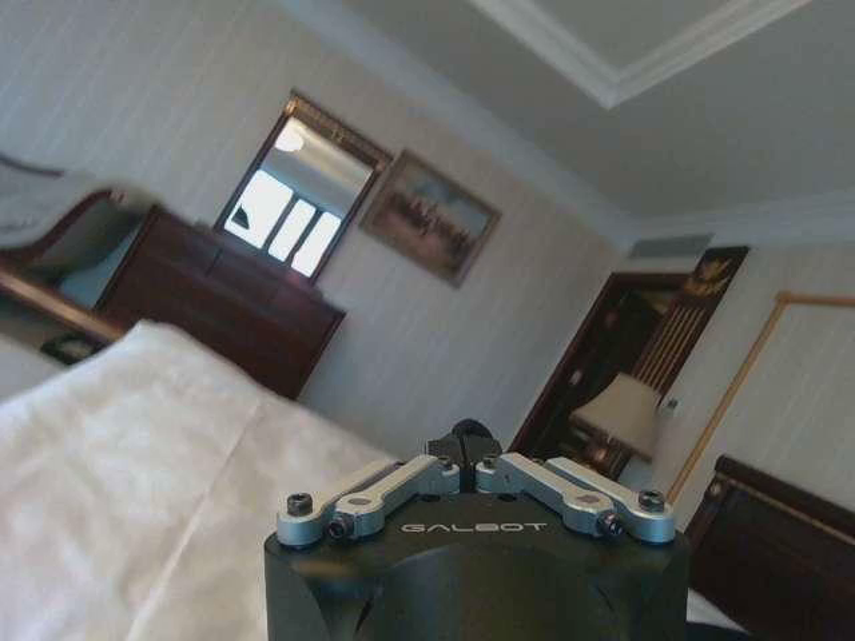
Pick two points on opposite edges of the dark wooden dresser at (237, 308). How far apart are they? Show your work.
Real span ≈ 113.3 cm
Opposite edges: (123, 259), (325, 347)
Span in pixels = √((325 - 123)² + (347 - 259)²) = 220 px
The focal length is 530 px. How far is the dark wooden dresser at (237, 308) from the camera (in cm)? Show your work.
Depth = focal length · real span / span in pixels = 530 · 113.3 / 220 = 272.9 cm
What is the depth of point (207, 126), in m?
3.129
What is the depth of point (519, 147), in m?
3.525
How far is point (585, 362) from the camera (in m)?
3.704
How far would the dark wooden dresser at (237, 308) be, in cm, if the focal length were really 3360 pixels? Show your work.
Depth = focal length · real span / span in pixels = 3360 · 113.3 / 220 = 1730.4 cm
